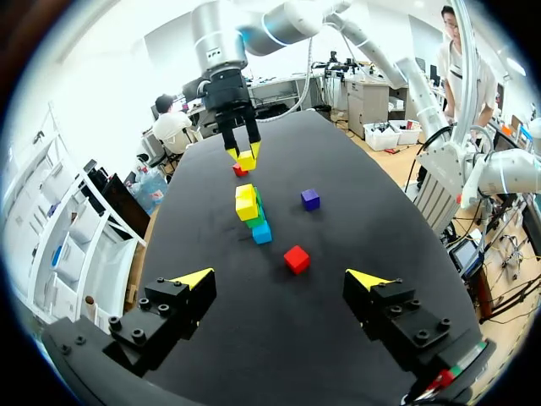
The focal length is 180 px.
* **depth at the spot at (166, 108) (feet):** 5.1
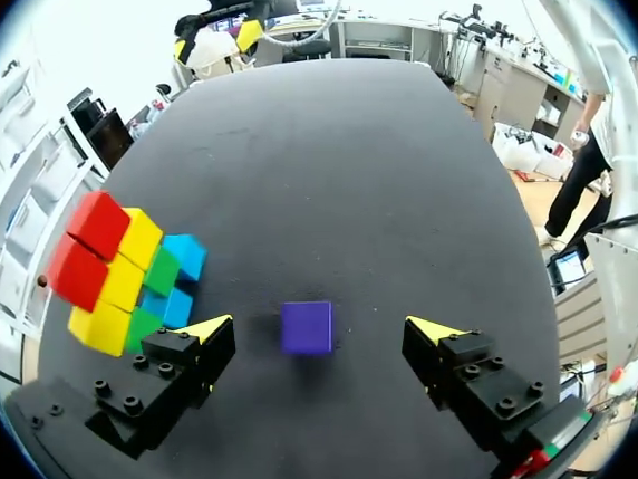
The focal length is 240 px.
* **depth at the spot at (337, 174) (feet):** 0.8
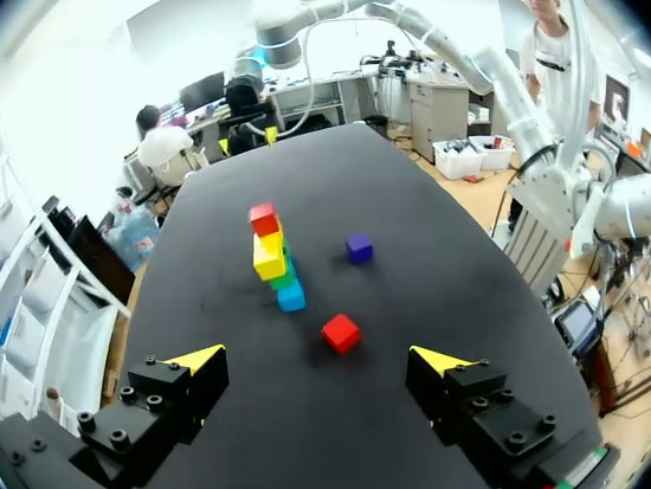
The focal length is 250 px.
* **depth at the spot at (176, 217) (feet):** 2.0
